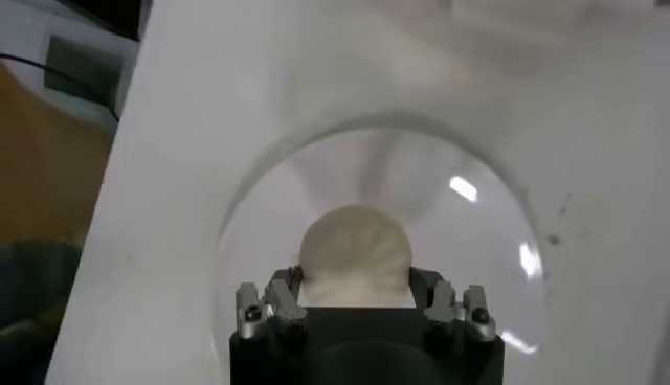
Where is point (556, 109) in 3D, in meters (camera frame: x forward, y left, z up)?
(0.350, -0.221, 0.089)

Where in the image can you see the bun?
(356, 254)

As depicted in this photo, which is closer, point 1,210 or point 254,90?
point 254,90

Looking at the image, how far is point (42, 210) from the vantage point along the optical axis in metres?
1.010

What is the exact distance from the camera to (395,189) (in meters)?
0.330

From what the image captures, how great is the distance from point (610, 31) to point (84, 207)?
1.243 m

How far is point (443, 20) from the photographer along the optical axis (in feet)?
1.117

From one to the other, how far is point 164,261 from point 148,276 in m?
0.021

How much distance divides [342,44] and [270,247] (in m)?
0.205

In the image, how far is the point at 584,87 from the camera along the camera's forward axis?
1.153ft

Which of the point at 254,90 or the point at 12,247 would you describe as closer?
the point at 254,90

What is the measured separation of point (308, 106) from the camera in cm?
33.3

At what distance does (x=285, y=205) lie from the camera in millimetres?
318

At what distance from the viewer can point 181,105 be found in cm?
32.5

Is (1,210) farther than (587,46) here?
Yes

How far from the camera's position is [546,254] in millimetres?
353

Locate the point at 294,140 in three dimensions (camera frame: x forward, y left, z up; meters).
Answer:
(0.333, 0.042, 0.054)

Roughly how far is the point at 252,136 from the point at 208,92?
0.191 ft
